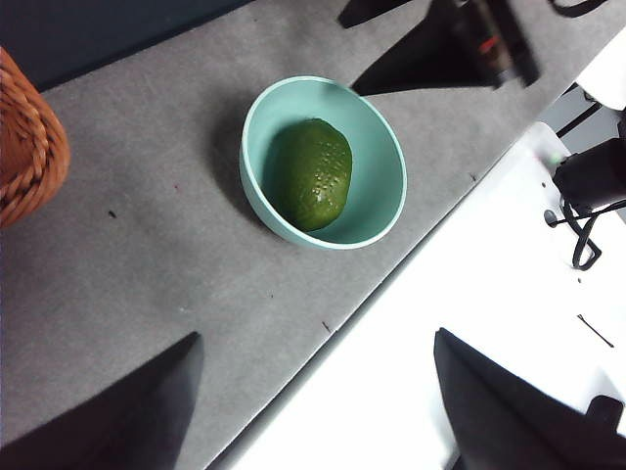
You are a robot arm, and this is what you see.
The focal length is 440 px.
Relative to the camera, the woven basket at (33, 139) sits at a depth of 21 centimetres.
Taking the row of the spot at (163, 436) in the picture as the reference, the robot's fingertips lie above it.
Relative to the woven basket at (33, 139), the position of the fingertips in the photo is lower.
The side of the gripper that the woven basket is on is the left.
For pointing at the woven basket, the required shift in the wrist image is up.
